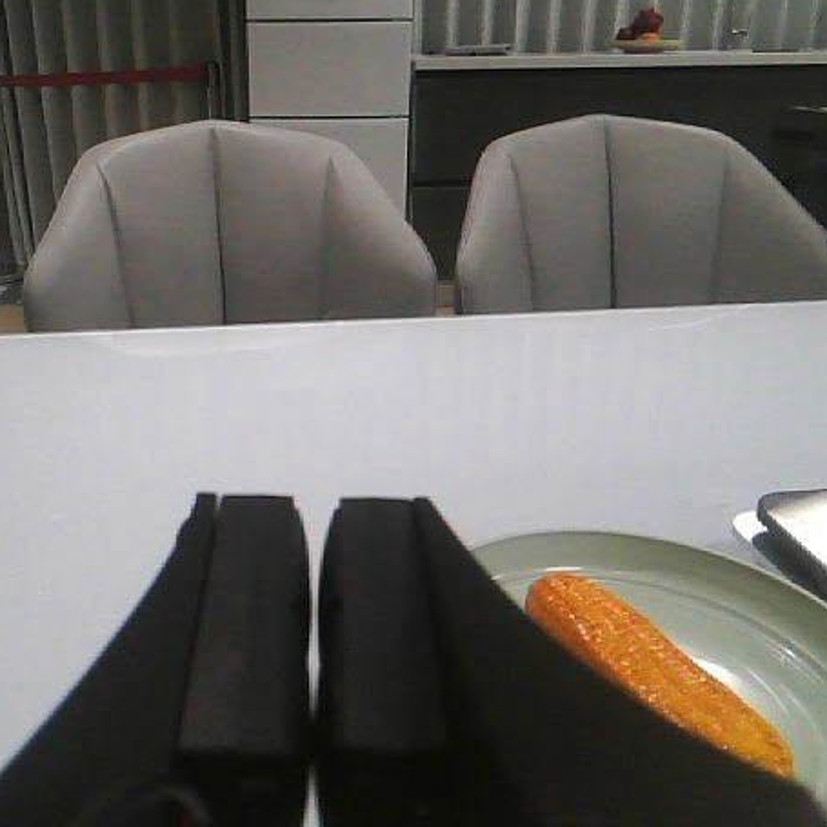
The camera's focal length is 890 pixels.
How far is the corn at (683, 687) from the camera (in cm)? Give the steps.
True span ≈ 12.1 cm
Opposite edges: (537, 581), (794, 768)
Apparent span = √((794 - 537)² + (768 - 581)²) = 318 px
Distance = focal length · true span / apparent span = 890 · 12.1 / 318 = 33.9 cm
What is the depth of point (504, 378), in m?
0.737
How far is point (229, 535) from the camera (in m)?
0.103
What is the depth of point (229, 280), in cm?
115.3
